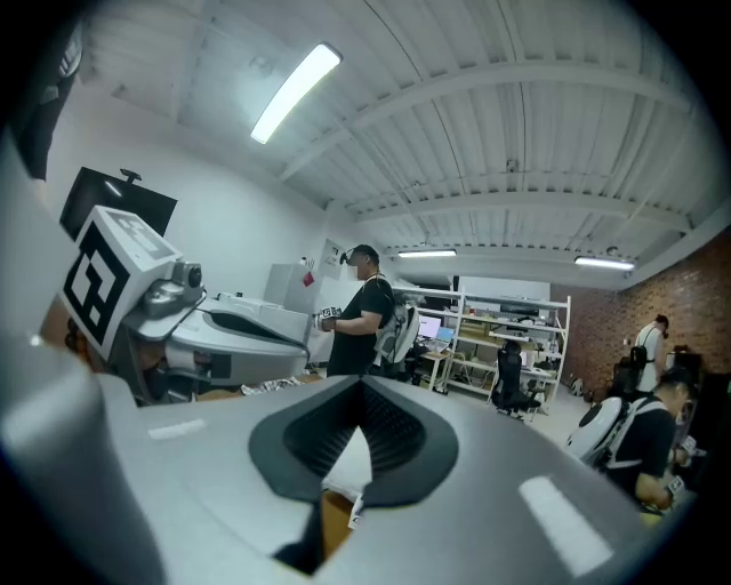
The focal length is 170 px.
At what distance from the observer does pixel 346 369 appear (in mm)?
1453

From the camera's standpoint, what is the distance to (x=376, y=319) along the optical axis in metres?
1.47
